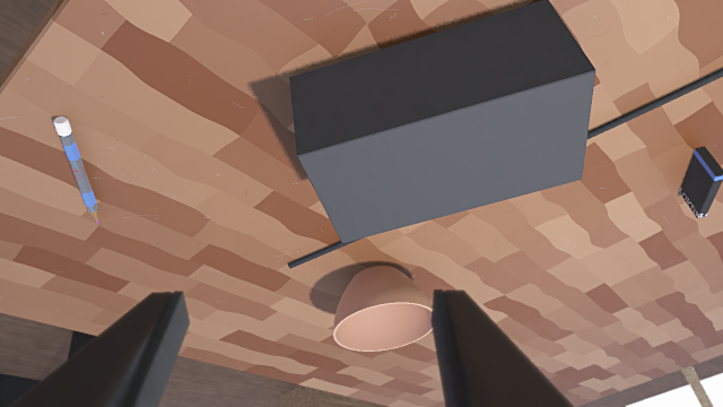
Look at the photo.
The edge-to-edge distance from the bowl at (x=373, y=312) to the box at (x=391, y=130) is 14.4 cm.
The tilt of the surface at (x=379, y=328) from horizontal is 69 degrees.
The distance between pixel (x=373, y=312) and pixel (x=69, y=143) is 37.8 cm.
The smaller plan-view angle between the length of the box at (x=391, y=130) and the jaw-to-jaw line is 14 degrees.
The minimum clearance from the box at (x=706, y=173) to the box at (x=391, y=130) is 18.5 cm.
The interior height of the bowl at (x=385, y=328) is 5.7 cm.
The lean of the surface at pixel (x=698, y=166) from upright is 0 degrees.
